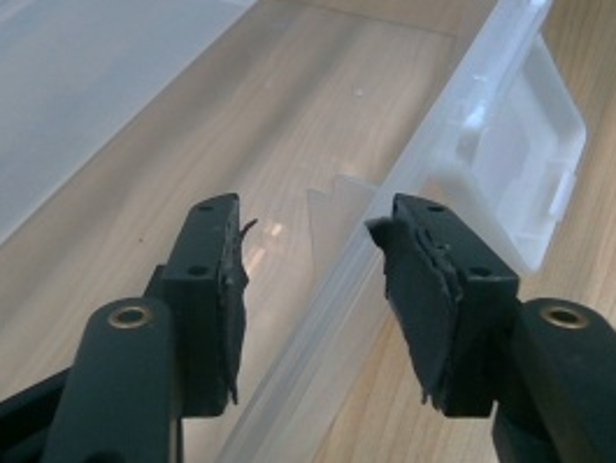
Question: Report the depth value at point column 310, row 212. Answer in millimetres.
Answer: 236

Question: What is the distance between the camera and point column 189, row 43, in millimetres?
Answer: 327

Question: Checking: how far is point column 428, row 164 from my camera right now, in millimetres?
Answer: 123

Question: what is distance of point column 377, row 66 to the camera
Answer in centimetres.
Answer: 30

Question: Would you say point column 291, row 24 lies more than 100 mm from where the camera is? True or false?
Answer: true

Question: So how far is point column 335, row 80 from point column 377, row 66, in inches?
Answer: 1

